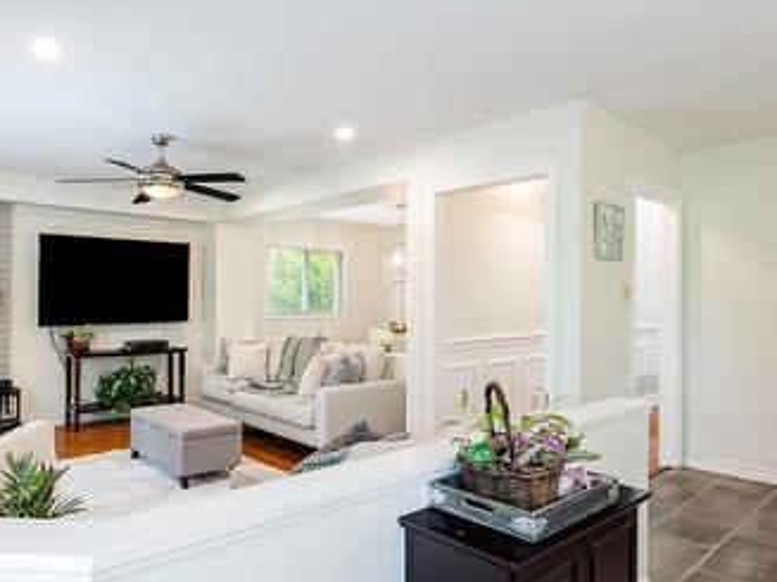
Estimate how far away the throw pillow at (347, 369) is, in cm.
463.7
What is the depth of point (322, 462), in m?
2.045
